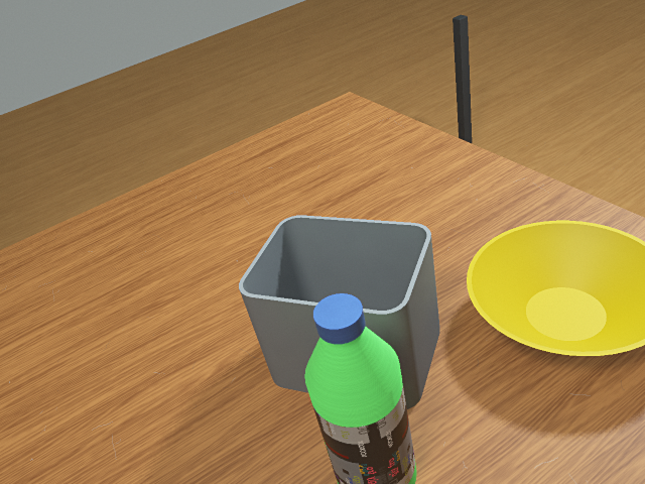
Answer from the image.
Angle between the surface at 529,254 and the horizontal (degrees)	40
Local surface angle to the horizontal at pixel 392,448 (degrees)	90
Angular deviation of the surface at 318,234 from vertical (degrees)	0
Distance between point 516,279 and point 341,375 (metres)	0.285
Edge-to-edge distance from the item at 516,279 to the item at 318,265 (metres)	0.028
